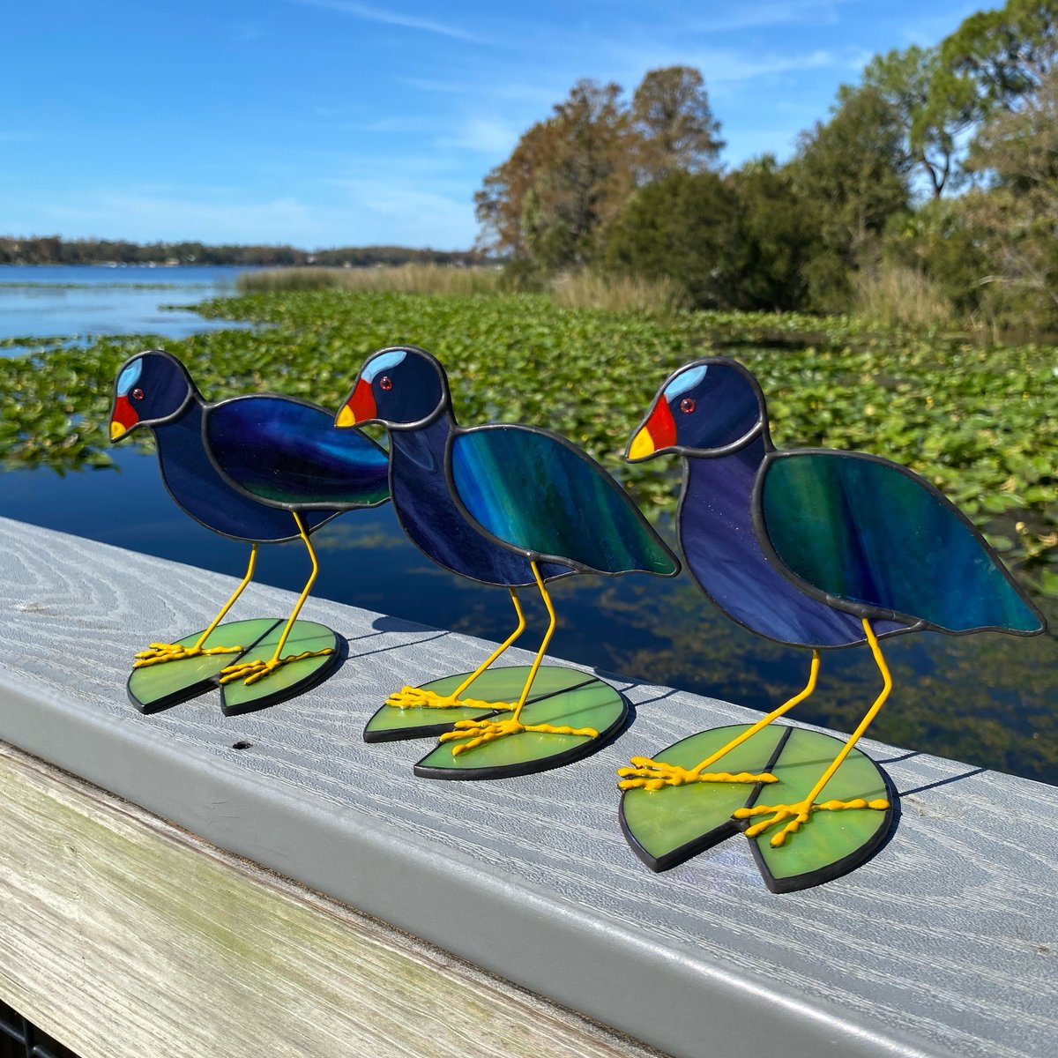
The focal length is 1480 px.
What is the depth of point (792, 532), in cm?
51.6
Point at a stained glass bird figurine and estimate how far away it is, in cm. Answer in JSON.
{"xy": [800, 594], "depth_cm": 53.5}
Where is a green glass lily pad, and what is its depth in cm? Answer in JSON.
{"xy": [795, 773], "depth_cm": 55.2}
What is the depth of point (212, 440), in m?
0.633
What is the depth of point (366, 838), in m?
0.498
